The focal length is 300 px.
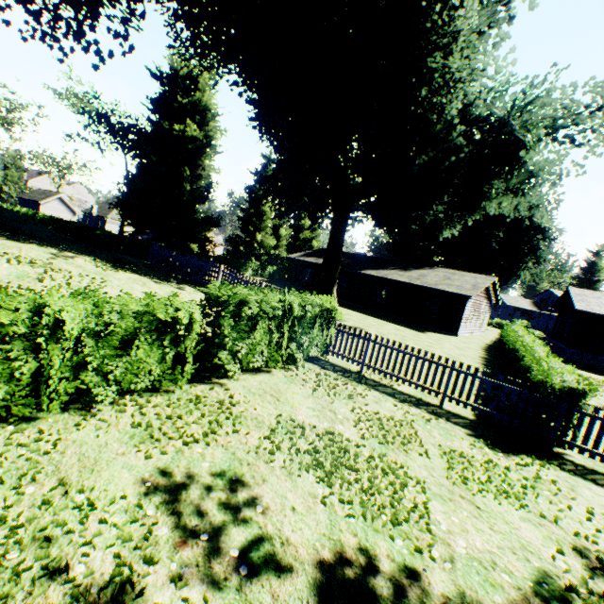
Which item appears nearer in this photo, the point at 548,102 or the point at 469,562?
the point at 469,562

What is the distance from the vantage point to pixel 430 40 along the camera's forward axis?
14.7m

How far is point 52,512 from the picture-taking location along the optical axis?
3.14m

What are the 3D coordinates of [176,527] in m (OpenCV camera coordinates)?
(-1.36, 2.45, 3.29)

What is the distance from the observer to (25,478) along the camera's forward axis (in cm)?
345

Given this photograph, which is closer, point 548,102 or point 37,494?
point 37,494

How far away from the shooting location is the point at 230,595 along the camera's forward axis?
9.04 feet

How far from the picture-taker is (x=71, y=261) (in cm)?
984

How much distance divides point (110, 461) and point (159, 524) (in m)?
1.25

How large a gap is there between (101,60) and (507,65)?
940 inches

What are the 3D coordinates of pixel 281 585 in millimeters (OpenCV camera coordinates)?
(-198, 2762, 2941)

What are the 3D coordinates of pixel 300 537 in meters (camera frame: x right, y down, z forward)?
(-0.02, 2.73, 3.50)

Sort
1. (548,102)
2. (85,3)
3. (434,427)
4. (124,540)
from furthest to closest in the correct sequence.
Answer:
(548,102)
(85,3)
(434,427)
(124,540)

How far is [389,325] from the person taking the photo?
23.3m

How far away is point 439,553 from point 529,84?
2370 cm

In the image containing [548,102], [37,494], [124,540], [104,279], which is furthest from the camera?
[548,102]

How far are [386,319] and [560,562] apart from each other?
905 inches

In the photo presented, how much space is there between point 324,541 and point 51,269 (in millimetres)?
9366

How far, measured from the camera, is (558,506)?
522cm

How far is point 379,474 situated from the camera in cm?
495

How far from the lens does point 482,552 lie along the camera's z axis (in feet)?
12.7

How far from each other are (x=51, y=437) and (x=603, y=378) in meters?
29.6

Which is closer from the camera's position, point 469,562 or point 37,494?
point 37,494
